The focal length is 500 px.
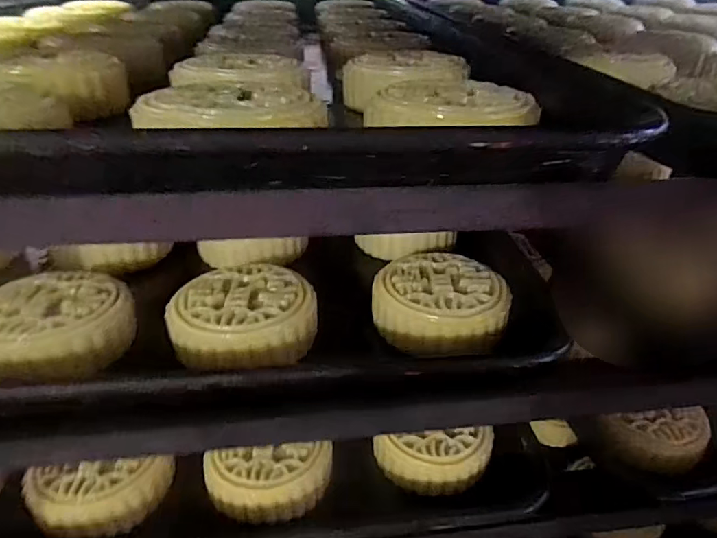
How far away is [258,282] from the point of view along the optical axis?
26.1 centimetres

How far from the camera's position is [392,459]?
0.954ft

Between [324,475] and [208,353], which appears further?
[324,475]

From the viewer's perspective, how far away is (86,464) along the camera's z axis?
27.3cm

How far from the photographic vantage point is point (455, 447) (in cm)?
28.7

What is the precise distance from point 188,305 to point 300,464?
0.357 ft

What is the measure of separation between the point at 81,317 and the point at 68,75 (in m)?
0.115

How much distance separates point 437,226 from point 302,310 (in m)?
0.109

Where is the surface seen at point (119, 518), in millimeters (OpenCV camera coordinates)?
(-123, 129, 263)

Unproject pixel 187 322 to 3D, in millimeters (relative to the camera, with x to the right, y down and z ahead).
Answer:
(-78, 25, 233)

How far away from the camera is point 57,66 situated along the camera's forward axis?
0.242m

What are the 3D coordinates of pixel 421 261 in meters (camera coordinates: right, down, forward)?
(0.036, -0.004, 0.283)

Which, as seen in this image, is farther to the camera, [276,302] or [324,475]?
[324,475]

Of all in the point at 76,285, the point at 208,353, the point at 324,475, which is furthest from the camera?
the point at 324,475

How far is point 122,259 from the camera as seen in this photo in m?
0.309

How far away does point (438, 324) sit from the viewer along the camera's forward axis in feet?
0.793

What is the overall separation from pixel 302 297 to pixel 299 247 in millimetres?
84

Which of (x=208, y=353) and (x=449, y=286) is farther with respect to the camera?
(x=449, y=286)

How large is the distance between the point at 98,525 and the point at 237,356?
0.123 metres

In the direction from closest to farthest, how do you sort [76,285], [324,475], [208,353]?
[208,353]
[76,285]
[324,475]

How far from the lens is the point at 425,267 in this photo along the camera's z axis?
0.898ft

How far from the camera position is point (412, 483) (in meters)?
0.286

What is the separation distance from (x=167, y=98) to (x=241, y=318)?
100 millimetres
